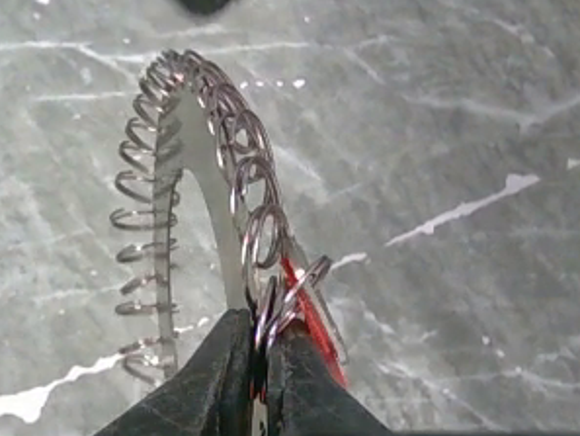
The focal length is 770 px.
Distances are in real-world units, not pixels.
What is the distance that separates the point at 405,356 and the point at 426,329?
19 mm

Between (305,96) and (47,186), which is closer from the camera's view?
(47,186)

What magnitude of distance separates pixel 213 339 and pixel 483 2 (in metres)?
0.386

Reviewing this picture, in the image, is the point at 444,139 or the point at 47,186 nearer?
the point at 47,186

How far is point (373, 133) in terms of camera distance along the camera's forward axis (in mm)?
430

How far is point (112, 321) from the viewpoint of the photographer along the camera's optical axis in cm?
38.8

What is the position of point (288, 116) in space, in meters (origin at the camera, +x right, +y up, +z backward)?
(-0.001, 0.056, -0.425)

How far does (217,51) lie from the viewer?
42.6 cm

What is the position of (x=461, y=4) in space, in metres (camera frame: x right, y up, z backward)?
(0.102, 0.125, -0.455)

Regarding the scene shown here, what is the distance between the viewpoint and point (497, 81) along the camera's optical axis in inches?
17.65

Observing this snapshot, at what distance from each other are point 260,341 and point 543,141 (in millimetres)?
354

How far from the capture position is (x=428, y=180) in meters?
0.430

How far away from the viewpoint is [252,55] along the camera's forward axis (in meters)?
0.429

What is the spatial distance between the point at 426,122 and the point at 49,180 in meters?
0.208

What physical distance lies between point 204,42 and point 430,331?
20.0 cm

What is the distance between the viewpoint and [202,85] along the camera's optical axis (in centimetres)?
17.5

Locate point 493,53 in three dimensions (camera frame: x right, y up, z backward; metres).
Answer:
(0.119, 0.096, -0.451)

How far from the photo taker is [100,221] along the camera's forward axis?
39.8cm

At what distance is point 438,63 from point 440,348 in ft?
0.534

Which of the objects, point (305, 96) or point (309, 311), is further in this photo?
point (305, 96)

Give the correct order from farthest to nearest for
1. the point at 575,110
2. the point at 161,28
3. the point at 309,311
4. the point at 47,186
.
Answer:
the point at 575,110 → the point at 161,28 → the point at 47,186 → the point at 309,311

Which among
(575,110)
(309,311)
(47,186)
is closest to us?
(309,311)

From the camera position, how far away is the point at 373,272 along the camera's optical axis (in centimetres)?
41.4
